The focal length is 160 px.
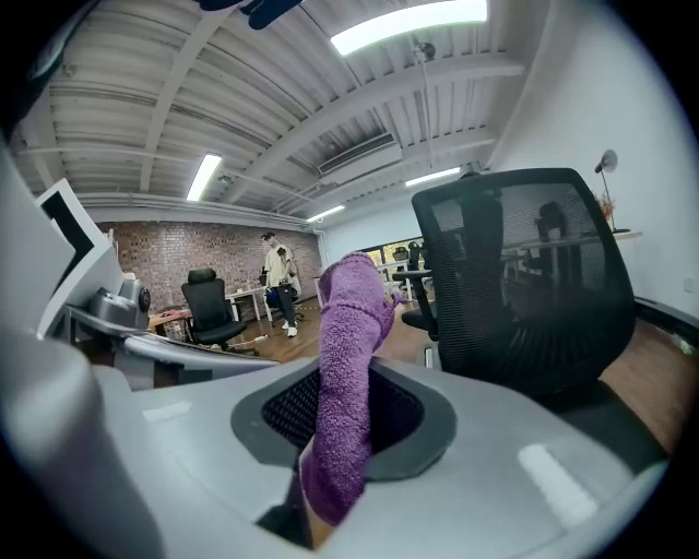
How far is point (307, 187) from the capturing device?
11.661 ft

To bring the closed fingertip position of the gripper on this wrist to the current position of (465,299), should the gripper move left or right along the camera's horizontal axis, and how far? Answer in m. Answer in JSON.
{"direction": "right", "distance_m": 0.212}

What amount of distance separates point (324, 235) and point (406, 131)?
13.084ft

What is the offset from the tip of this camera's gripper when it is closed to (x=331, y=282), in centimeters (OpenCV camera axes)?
(-0.2, -4.8, 0.2)

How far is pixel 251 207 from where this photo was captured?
3785 millimetres

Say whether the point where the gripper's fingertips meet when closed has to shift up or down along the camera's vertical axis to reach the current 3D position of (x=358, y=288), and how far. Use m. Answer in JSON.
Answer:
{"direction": "up", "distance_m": 0.045}

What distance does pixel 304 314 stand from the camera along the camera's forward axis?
134.74 inches

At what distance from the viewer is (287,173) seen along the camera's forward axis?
2938 millimetres

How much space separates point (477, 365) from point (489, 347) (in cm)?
3.5

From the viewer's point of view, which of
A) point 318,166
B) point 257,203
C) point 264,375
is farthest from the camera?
point 257,203

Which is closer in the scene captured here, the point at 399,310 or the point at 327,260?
the point at 399,310

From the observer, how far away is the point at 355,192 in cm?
442.3

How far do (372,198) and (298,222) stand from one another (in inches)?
90.98

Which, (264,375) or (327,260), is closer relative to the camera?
(264,375)

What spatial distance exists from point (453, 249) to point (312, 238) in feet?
19.735

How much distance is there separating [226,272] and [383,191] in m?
4.519

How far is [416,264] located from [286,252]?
2509mm

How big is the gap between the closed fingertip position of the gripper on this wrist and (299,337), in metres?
2.274

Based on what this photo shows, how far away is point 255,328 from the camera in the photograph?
2902 millimetres

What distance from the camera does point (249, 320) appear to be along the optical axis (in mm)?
3473

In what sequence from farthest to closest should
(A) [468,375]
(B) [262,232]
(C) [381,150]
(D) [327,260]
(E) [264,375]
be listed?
1. (D) [327,260]
2. (B) [262,232]
3. (C) [381,150]
4. (A) [468,375]
5. (E) [264,375]

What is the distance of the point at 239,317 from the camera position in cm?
174.4

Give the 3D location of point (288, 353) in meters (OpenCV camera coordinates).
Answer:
(-0.629, 0.877, 1.701)

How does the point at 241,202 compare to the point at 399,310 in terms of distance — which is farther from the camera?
the point at 241,202

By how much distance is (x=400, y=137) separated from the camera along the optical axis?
2.394 metres

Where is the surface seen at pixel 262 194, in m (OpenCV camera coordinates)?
(-1.905, -1.860, 3.379)

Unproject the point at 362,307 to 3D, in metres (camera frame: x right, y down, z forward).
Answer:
(0.010, 0.018, 0.092)
